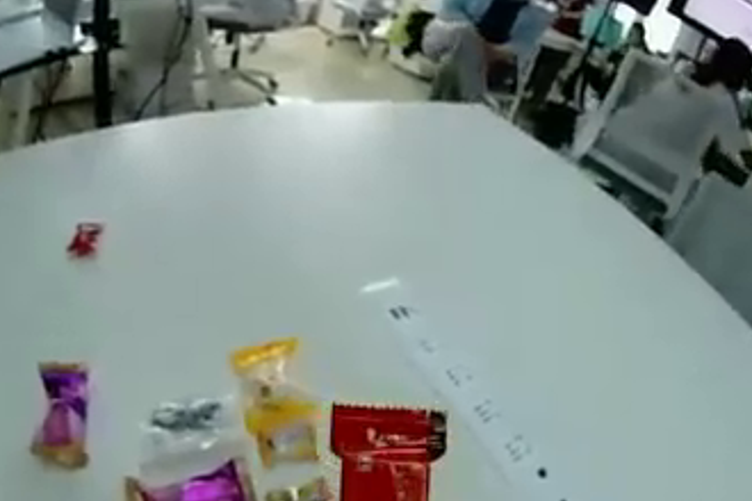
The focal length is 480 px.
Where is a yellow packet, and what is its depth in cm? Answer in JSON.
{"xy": [276, 406], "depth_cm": 34.0}
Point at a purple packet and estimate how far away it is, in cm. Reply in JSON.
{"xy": [222, 490], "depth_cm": 28.9}
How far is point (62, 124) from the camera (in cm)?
203.1
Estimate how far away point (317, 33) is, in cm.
404.1
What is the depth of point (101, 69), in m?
0.737
